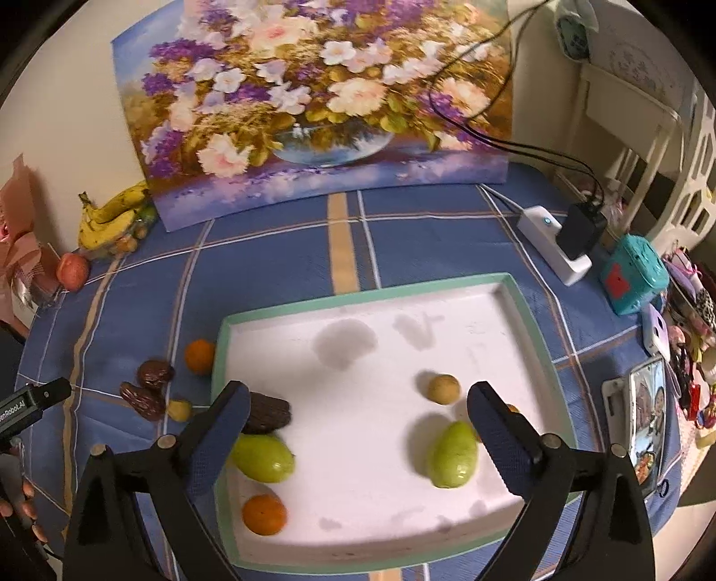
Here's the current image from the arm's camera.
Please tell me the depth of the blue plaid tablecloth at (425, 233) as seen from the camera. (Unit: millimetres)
323 millimetres
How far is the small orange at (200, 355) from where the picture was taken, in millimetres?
229 millimetres
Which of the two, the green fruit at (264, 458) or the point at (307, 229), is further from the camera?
The point at (307, 229)
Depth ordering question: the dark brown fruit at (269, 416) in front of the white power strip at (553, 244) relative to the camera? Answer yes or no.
Yes
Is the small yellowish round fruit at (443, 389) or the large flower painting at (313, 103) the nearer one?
The small yellowish round fruit
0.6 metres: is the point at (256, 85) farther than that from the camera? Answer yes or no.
No
